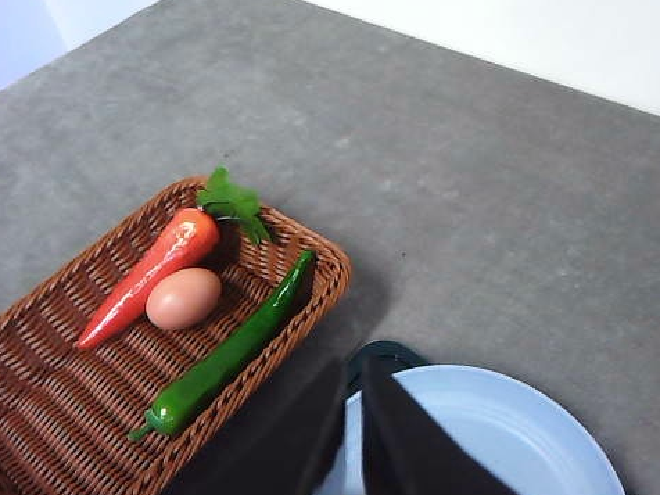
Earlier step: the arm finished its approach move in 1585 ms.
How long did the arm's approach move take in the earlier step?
The approach move took 1585 ms.

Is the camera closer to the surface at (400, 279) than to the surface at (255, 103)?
Yes.

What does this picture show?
A brown woven basket holding a carrot, an egg and a long green pepper sits near a light blue plate, with dark, blurry gripper fingers at the bottom edge.

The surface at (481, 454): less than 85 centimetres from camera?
Yes.

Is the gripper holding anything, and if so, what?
The gripper doesn't appear to be holding anything.

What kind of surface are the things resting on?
A grey tabletop

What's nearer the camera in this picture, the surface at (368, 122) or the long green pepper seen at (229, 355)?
The long green pepper seen at (229, 355).

